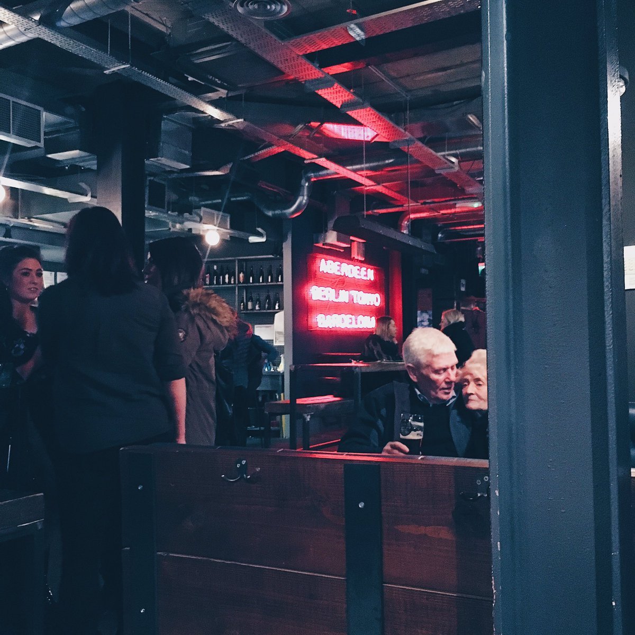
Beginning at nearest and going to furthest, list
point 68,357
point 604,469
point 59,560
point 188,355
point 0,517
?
1. point 604,469
2. point 0,517
3. point 68,357
4. point 188,355
5. point 59,560

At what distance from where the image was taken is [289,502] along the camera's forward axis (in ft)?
5.32

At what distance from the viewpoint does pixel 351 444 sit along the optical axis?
2455mm

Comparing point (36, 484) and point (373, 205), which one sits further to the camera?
point (373, 205)

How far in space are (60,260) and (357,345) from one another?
17.6 ft

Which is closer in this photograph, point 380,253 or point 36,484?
point 36,484

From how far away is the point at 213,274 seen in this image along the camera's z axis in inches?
403

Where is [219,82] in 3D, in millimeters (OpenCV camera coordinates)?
(-748, -1802, 5172)

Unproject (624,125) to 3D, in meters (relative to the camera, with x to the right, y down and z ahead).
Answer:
(1.56, -0.97, 3.42)

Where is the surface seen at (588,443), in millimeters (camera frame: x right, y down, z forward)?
(460, 214, 1146)

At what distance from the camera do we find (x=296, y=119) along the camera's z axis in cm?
606

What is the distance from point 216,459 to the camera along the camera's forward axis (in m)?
1.72

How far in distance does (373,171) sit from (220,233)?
2557 millimetres

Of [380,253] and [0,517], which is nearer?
[0,517]

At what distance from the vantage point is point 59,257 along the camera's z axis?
11367 millimetres

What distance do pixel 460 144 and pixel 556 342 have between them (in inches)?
245

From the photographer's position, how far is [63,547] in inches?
86.6

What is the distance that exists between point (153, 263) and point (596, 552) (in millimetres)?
2243

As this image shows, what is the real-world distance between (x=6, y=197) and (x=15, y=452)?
6.54m

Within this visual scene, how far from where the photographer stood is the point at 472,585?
1.41 meters

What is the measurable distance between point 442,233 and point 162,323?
1018cm

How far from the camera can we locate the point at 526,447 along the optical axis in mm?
1176

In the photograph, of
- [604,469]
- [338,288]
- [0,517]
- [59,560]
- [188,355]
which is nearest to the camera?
[604,469]
